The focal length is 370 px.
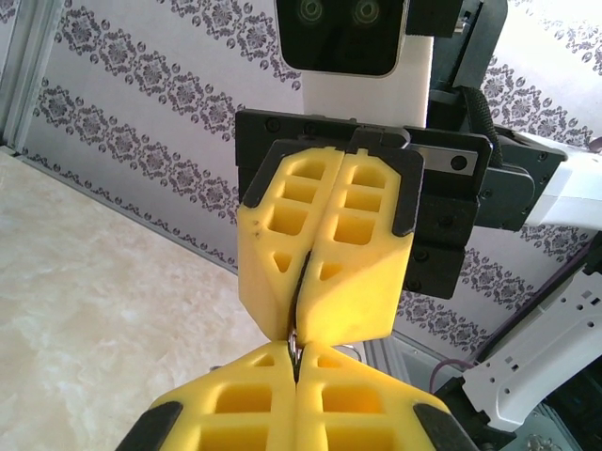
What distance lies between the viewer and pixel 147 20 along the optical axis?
56.1 cm

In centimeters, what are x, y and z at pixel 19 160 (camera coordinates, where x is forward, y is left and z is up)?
(59.6, 44.9, 11.2)

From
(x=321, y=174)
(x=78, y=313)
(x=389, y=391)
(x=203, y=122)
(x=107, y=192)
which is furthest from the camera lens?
(x=107, y=192)

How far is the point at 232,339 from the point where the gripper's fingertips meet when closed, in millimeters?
442

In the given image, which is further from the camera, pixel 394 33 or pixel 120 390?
pixel 120 390

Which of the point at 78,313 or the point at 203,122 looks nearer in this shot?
the point at 78,313

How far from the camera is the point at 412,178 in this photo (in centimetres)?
11.4

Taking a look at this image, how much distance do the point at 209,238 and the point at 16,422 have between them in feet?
1.446

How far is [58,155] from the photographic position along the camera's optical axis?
25.83 inches

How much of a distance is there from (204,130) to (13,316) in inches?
15.22

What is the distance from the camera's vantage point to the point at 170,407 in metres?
0.063

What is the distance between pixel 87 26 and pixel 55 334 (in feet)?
1.543

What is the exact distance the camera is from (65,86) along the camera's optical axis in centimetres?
60.6

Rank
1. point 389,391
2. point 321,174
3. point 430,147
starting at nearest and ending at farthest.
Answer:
point 389,391 → point 321,174 → point 430,147

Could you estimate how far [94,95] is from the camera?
2.004 feet

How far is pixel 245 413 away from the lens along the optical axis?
0.061 meters

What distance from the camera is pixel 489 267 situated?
0.718 metres

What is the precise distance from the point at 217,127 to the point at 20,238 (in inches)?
12.90

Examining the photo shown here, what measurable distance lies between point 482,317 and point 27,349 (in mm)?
773

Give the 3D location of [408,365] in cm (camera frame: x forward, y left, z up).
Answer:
(70.7, -21.9, -26.4)

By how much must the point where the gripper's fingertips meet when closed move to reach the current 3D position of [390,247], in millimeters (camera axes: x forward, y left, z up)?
(2, -24, 29)

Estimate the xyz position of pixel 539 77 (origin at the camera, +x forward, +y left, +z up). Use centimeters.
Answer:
(57.5, -38.5, 23.8)

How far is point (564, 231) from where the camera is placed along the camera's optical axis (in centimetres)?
68.0

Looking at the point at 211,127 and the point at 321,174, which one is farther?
the point at 211,127

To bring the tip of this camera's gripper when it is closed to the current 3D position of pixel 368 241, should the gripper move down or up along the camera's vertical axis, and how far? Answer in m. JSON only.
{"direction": "up", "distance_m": 0.031}

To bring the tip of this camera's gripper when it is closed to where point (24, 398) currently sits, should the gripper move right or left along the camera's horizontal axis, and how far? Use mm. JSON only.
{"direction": "left", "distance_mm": 235}

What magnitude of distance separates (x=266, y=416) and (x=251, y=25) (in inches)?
23.87
